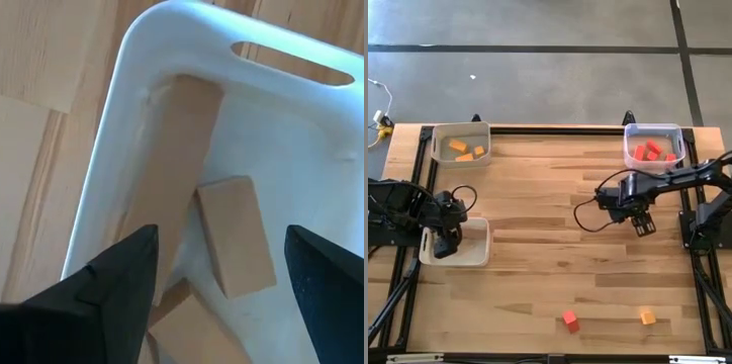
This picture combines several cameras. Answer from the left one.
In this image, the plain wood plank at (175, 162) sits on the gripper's left.
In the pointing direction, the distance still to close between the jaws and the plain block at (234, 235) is 62 mm.
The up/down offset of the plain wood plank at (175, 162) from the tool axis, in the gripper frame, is 7 mm up.
